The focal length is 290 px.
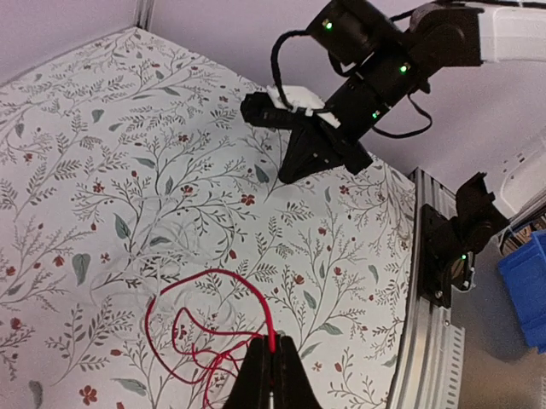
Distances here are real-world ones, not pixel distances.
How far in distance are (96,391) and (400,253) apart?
0.416 metres

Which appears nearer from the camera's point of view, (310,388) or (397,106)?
(310,388)

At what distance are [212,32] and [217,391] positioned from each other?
2.077ft

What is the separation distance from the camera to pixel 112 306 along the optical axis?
22.8cm

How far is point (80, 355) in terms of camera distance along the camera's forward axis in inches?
7.47

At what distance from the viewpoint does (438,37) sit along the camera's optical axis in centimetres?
20.0

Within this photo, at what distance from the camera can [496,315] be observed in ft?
1.310

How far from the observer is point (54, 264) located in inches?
8.82

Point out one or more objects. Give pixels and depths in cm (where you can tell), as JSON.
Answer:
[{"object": "blue bin", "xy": [533, 290]}, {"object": "metal rail", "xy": [426, 341], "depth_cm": 32.3}, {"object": "thin red cable", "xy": [183, 317]}]

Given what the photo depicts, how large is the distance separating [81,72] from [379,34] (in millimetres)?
455

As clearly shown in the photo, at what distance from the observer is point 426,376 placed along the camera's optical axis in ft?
0.950

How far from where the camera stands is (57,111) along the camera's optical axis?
0.327m

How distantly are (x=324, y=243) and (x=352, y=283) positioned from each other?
0.204 ft

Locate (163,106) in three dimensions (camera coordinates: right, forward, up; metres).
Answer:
(-0.162, 0.406, 0.142)

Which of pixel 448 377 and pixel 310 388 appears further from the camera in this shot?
pixel 448 377

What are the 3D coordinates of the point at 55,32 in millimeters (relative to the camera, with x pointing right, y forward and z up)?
(-402, 376, 313)

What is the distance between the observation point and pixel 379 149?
0.592 meters

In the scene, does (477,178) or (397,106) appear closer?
(477,178)
